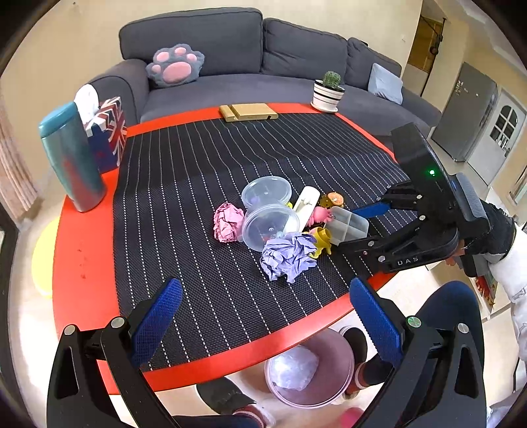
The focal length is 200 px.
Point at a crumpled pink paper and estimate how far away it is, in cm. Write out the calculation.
Pixel: (227, 222)
Endpoints: (229, 202), (229, 242)
Apparent size = 242 − 202 = 40 px
Physical size ≈ 4.3 cm
Depth = focal length × physical size ÷ apparent size = 200 × 4.3 ÷ 40 = 21.5 cm
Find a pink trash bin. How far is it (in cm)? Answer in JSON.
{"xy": [309, 372], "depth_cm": 47.4}
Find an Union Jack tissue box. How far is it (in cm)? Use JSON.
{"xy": [109, 135], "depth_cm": 23.3}
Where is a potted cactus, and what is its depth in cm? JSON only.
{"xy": [329, 90], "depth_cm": 46.5}
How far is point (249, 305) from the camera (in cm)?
18.3
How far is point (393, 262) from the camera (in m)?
0.16
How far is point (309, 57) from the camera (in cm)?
92.8
